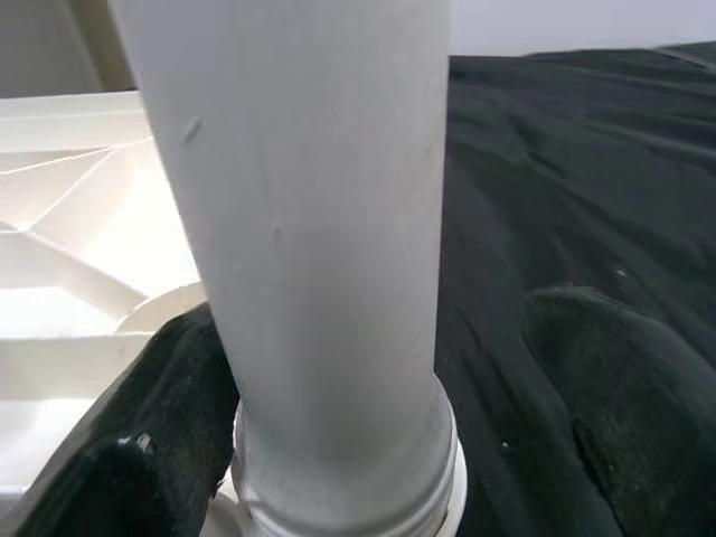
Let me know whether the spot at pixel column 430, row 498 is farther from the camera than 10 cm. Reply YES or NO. NO
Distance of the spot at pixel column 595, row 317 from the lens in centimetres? Its depth is about 7.5 cm.
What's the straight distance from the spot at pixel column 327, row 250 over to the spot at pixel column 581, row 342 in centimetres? 5.1 cm
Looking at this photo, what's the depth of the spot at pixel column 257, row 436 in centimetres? Its depth is about 7.2 cm.
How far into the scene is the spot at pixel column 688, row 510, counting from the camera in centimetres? It's 5.9 cm away.
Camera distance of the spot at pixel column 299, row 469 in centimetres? 7.0 cm, roughly.
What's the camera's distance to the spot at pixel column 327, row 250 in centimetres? Looks like 5.3 cm.
